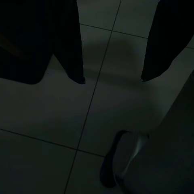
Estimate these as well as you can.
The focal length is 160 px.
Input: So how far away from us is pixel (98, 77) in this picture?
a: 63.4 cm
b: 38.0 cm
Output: a
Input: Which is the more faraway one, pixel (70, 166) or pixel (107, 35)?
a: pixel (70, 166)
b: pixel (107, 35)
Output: b
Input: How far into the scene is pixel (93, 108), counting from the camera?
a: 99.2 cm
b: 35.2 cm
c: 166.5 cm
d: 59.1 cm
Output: d
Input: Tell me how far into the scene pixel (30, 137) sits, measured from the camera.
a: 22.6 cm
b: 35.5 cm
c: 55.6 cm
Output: c
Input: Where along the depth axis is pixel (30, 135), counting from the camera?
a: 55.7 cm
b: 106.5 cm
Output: a
